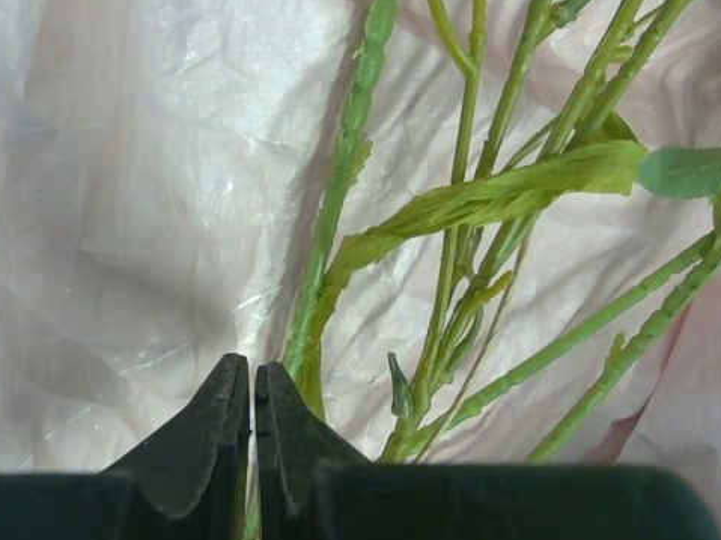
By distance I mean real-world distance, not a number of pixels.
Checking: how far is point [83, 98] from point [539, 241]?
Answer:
Approximately 13.9cm.
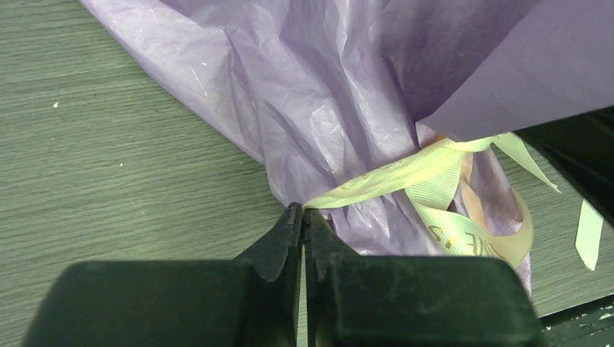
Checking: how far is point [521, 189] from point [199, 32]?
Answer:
Approximately 24.9cm.
